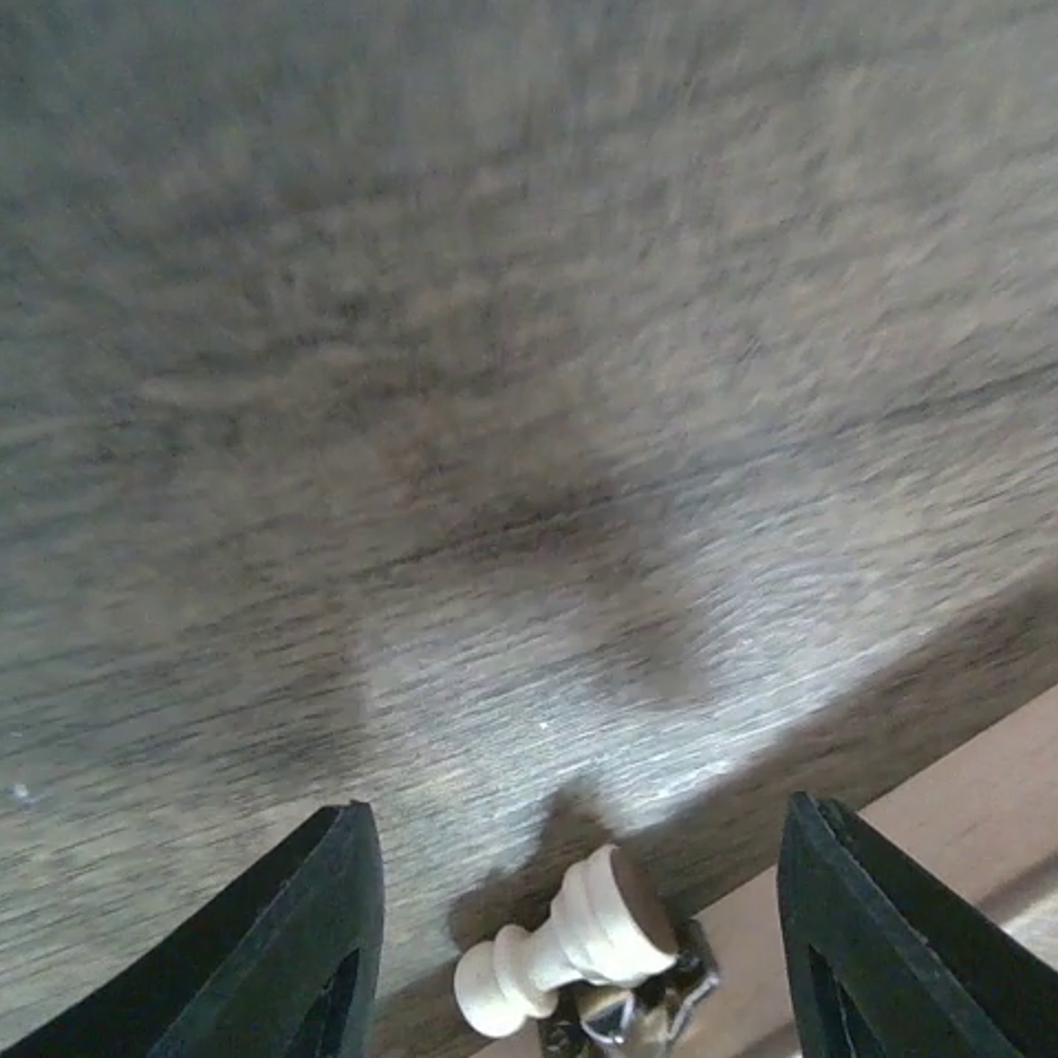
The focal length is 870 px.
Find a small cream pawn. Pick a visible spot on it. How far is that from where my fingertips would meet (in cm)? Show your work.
Where the fingertips would meet: pixel (583, 851), depth ≈ 9.5 cm
Small cream pawn: pixel (609, 935), depth ≈ 10.2 cm
Forward = object depth - fingertip depth = 10.2 - 9.5 = 0.7 cm
Right of the fingertips ≈ 0.3 cm
Down from the fingertips ≈ 1.3 cm
Straight-line distance = √(forward² + right² + down²) = √(0.7² + 0.3² + 1.3²) = 1.5 cm
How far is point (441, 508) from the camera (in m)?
0.097
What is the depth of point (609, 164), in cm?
8.9
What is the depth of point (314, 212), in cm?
8.6
